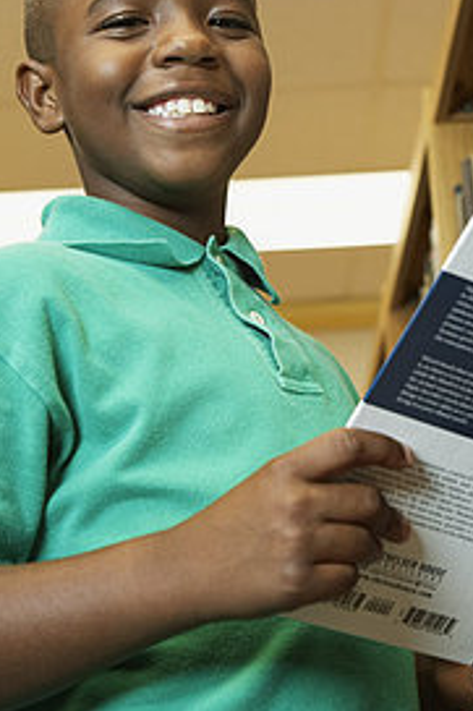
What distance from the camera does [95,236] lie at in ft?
3.49

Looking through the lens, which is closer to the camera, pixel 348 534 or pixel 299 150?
pixel 348 534

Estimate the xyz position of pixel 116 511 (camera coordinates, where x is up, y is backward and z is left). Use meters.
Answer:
(-0.09, -0.92, 0.07)

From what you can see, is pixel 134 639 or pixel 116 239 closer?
pixel 134 639

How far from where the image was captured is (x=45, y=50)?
120 centimetres

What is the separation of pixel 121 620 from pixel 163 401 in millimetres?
158

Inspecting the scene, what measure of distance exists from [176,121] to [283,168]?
3.76 meters

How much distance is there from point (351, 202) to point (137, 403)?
4265mm

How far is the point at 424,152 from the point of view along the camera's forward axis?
296 cm

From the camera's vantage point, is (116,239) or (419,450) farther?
(116,239)

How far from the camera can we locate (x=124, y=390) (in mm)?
931

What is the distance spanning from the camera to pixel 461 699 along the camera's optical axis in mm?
1085

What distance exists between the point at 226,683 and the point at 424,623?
4.6 inches

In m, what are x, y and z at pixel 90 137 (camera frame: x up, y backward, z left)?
(0.16, -1.13, 0.11)

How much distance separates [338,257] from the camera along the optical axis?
557 centimetres

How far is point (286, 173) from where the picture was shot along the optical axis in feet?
16.0

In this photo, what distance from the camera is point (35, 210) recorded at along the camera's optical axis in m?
5.10

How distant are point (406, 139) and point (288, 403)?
3.80 meters

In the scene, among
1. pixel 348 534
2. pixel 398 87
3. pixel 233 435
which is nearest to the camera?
pixel 348 534

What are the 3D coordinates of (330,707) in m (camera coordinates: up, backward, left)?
(-0.20, -0.92, -0.05)

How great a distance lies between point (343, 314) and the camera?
5922mm

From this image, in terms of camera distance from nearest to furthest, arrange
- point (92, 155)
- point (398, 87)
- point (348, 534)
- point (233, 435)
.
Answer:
point (348, 534) < point (233, 435) < point (92, 155) < point (398, 87)

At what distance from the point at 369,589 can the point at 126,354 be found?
0.21 meters
